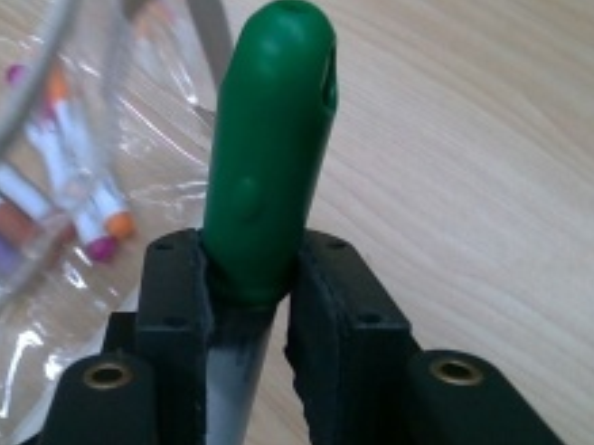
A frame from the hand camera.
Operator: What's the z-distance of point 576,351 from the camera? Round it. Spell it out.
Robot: Thirty-two centimetres
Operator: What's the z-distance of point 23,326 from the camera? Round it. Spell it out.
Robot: Twenty-nine centimetres
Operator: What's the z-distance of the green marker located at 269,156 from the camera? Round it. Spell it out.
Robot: Nine centimetres
